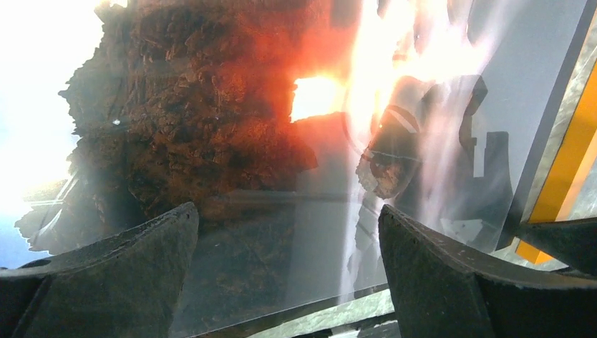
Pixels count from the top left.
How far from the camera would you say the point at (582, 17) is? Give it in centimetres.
21.9

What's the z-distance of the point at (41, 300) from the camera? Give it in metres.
0.060

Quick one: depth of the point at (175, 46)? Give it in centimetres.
12.3

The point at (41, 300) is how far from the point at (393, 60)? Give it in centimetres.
16.9

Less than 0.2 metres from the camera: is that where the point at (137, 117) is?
yes

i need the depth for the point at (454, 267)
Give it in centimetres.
7.5

